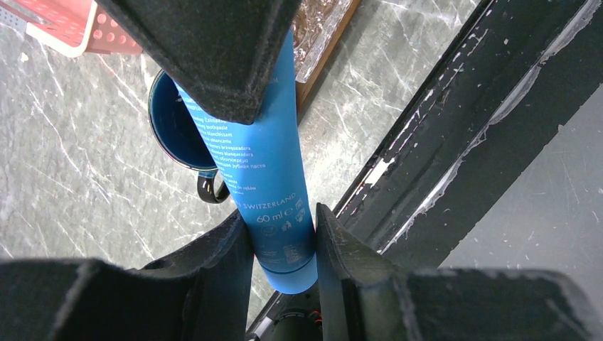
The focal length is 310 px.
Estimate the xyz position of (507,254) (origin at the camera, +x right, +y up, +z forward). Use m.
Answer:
(0.212, -0.085, 0.312)

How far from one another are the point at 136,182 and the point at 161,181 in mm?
38

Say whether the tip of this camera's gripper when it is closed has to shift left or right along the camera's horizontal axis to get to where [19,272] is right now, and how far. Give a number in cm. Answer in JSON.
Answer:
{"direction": "left", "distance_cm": 2.4}

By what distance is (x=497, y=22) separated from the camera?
0.271 metres

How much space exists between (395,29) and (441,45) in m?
0.046

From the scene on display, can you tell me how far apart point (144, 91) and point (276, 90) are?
34.5cm

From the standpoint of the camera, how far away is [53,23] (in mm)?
305

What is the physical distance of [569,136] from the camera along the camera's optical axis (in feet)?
0.906

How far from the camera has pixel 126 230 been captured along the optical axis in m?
0.418

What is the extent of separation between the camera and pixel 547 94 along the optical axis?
272mm

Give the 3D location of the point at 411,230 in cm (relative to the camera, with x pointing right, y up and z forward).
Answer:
(11.8, -6.2, 32.7)

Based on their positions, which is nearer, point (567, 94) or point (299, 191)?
point (299, 191)

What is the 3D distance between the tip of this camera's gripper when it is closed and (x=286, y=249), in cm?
3.0

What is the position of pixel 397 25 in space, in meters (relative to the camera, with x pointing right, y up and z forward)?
(0.092, 0.139, 0.290)

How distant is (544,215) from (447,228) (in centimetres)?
8.9

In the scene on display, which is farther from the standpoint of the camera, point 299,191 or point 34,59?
point 34,59

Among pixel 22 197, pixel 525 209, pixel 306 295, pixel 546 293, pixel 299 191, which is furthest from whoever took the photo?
pixel 22 197

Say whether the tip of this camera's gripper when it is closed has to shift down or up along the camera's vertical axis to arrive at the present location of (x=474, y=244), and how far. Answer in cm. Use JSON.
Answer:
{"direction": "down", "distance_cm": 5.7}

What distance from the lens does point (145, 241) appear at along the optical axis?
0.416 meters

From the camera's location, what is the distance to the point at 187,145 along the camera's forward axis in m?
0.261

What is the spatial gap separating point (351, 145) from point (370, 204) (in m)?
0.068

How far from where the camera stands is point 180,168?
377 mm

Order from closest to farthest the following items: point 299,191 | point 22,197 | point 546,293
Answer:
point 546,293, point 299,191, point 22,197

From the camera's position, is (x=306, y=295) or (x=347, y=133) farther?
(x=306, y=295)

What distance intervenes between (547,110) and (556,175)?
0.062m

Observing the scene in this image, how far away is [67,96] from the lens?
0.390 meters

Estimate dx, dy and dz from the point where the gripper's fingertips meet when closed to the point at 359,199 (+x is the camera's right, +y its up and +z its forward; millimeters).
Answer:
(70, -13, 186)
